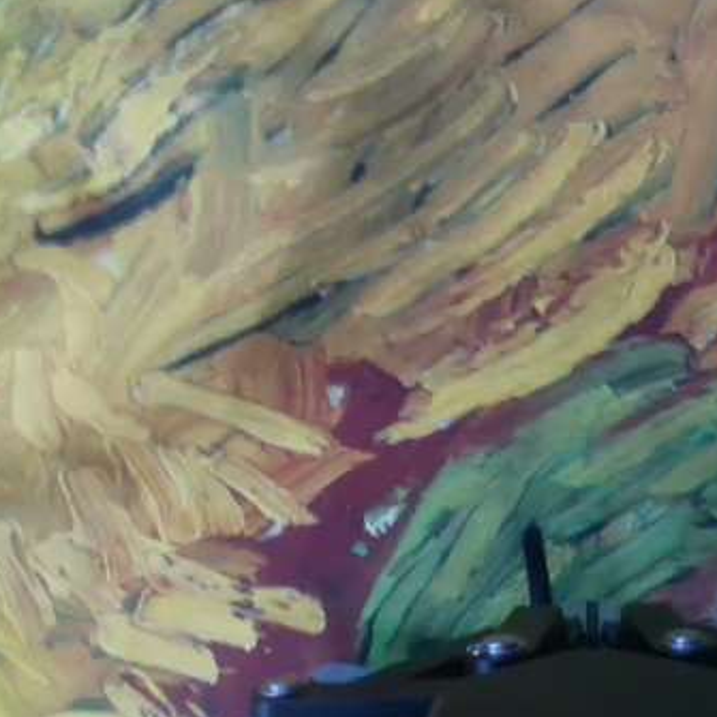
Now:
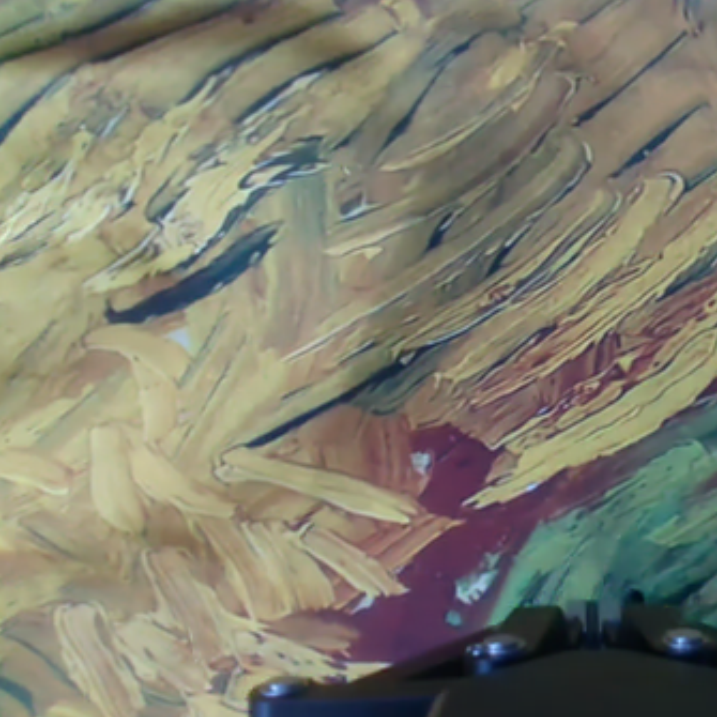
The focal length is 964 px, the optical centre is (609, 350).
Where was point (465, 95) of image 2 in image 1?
[393, 27]
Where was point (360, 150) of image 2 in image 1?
[287, 79]
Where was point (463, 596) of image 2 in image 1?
[371, 528]
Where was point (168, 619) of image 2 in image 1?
[82, 539]
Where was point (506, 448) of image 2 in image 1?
[421, 385]
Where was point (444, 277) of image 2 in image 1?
[366, 211]
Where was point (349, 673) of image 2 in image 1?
[256, 598]
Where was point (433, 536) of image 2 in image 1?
[344, 468]
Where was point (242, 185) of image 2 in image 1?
[171, 110]
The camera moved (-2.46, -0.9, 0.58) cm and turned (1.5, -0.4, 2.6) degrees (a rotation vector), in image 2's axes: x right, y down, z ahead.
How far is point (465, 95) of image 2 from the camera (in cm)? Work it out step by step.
Same point in image 1: (393, 27)
Lens distortion: small
Corrected for the turn = (393, 27) rotated by (-1.5, 0.4, -2.6) degrees = (388, 65)
Parallax in x = 388 - 465 = -77 px
Pixels from centre = 388 - 609 = -221 px
Depth = (focal length × move right - pixels from centre × move ahead) / parallax = (964 × (-2.46) - (-221) × 0.58) / (-77) = (-2371.44 - (-128.18)) / (-77) = -2243.26 / (-77) = 29.1 cm
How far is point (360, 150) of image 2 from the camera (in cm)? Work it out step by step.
Same point in image 1: (287, 79)
Lens distortion: small
Corrected for the turn = (287, 79) rotated by (-1.5, 0.4, -2.6) degrees = (285, 121)
Parallax in x = 285 - 360 = -75 px
Pixels from centre = 285 - 609 = -324 px
Depth = (focal length × move right - pixels from centre × move ahead) / parallax = (964 × (-2.46) - (-324) × 0.58) / (-75) = (-2371.44 - (-187.92)) / (-75) = -2183.52 / (-75) = 29.1 cm
